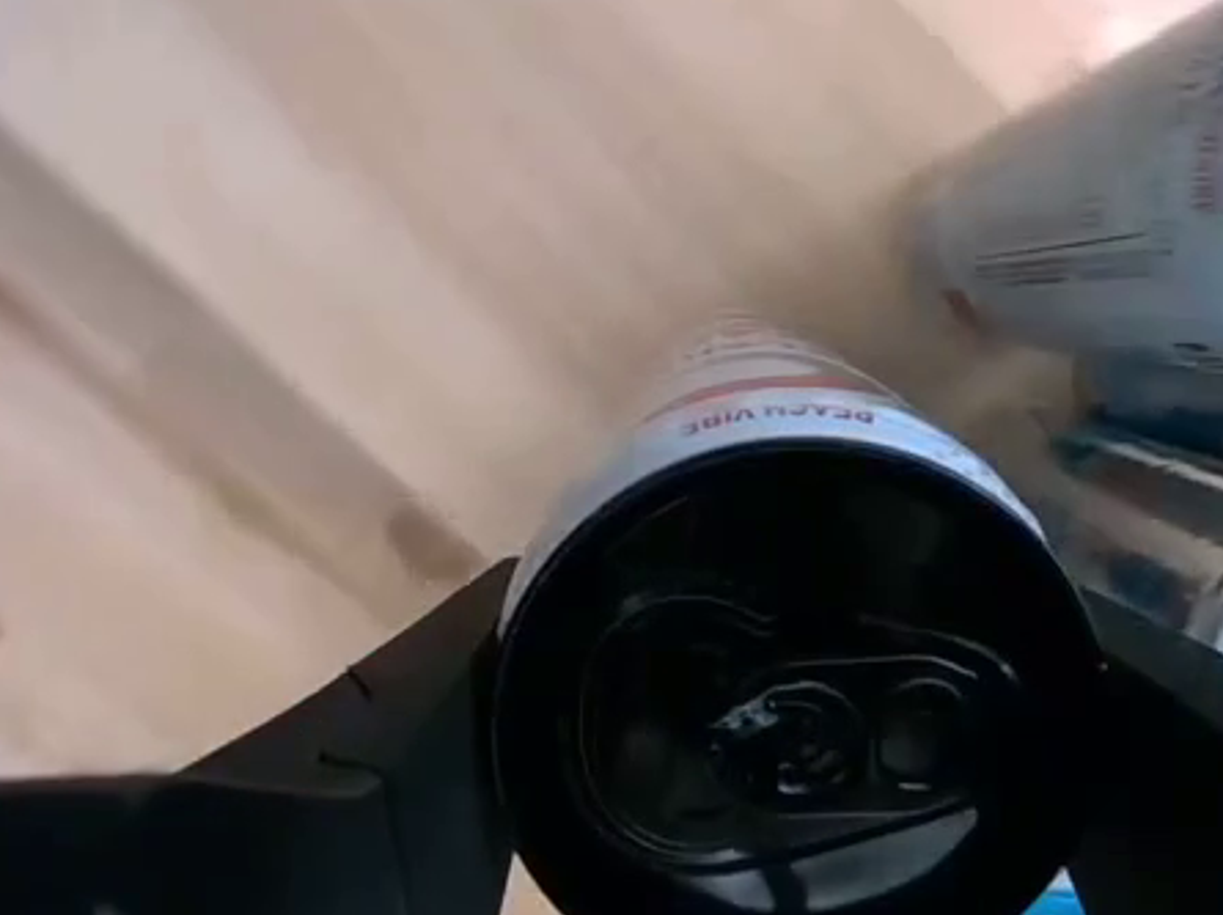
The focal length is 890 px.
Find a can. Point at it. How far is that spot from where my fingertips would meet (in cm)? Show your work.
Where the fingertips would meet: at (792, 593), depth ≈ 10.9 cm
Can: at (784, 691), depth ≈ 7.6 cm
Ahead = object depth - fingertip depth = 7.6 - 10.9 = -3.3 cm
Right of the fingertips ≈ -0.4 cm
Down from the fingertips ≈ 0.3 cm
Distance = √(ahead² + right² + down²) = √((-3.3)² + (-0.4)² + 0.3²) = 3.3 cm
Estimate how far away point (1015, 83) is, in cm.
28.8
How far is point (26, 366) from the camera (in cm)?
29.5
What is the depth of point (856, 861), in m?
0.078
